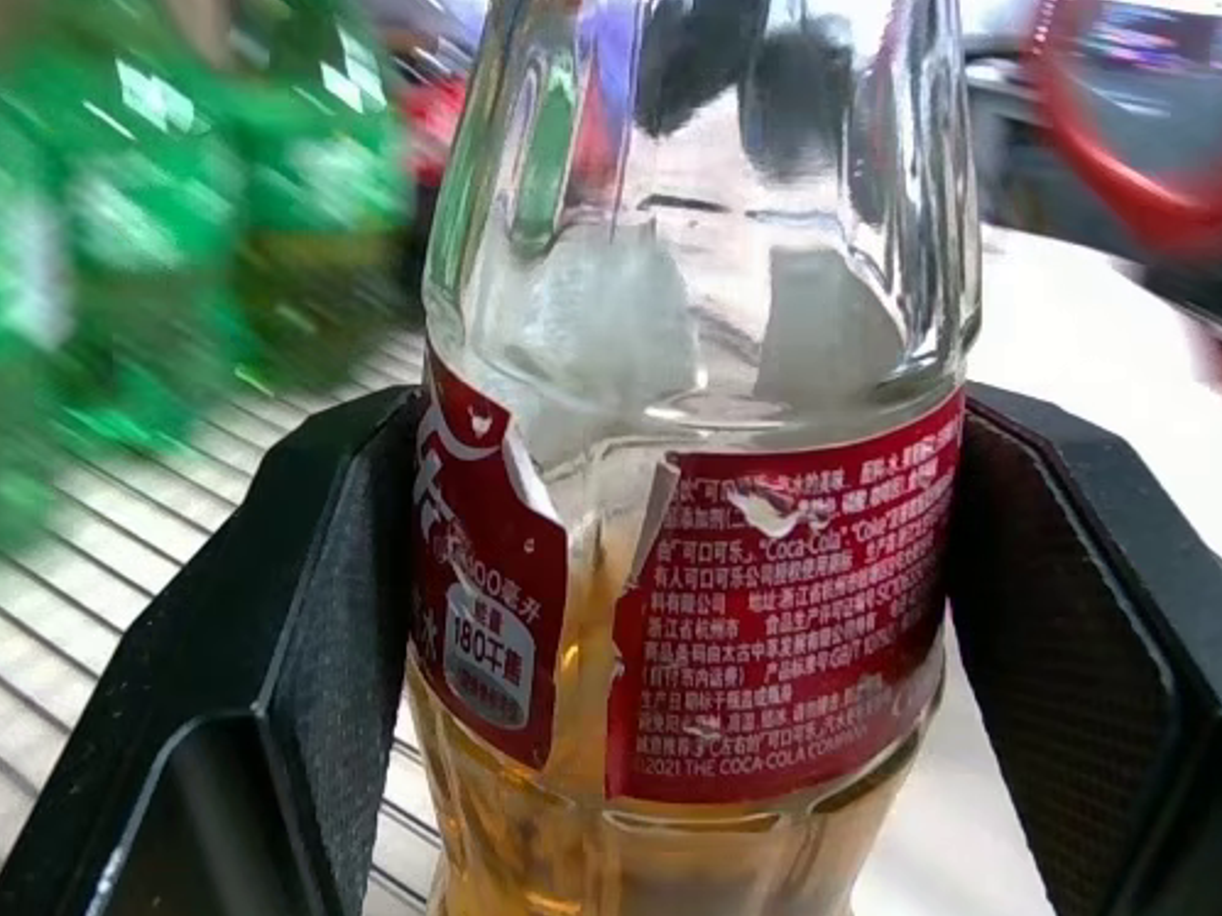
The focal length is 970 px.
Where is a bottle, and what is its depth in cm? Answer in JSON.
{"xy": [770, 459], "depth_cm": 7.0}
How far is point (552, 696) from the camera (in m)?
0.077
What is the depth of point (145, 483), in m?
0.285
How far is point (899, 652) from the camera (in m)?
0.081
